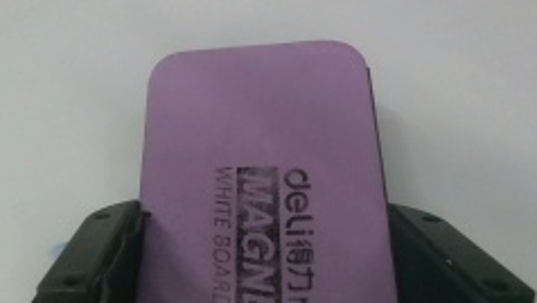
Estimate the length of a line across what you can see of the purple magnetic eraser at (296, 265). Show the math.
Real span ~ 4.2 cm
Edges: (143, 265), (391, 265)
Span in pixels = 391 - 143 = 248 px
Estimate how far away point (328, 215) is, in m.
0.084
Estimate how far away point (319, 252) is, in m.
0.082
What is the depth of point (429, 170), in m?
0.127
